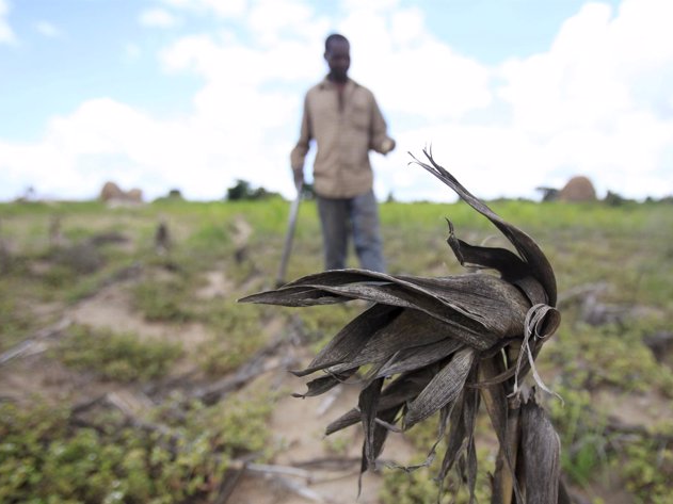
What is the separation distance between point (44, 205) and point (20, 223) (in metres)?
3.37

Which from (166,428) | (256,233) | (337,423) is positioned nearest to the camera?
(337,423)

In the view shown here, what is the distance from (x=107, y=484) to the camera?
1.84 metres

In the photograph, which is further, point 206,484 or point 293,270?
point 293,270

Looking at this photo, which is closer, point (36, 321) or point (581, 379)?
point (581, 379)

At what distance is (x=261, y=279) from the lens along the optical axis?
5021 mm

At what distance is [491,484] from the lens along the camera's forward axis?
0.87m

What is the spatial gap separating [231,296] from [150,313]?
3.04 feet

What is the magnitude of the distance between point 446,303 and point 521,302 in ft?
0.62

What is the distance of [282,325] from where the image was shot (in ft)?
12.2

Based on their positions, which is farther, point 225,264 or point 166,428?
point 225,264

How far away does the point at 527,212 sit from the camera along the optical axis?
9.43 meters

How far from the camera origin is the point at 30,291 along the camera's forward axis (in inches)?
181

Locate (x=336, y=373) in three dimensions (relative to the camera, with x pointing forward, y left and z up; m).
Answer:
(0.71, 0.00, -0.20)

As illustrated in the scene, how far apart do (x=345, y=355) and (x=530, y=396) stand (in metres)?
0.38

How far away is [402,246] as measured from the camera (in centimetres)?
622

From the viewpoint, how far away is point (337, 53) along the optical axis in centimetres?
314

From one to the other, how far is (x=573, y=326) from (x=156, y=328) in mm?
3605

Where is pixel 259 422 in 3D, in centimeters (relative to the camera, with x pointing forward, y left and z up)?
(228, 41, -91)

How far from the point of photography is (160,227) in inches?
252

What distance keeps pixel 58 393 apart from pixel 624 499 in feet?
10.4

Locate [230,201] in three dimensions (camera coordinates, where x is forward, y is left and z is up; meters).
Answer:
(15.41, 3.81, 1.81)

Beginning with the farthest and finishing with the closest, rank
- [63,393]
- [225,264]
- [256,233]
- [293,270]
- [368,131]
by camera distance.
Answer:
1. [256,233]
2. [225,264]
3. [293,270]
4. [368,131]
5. [63,393]
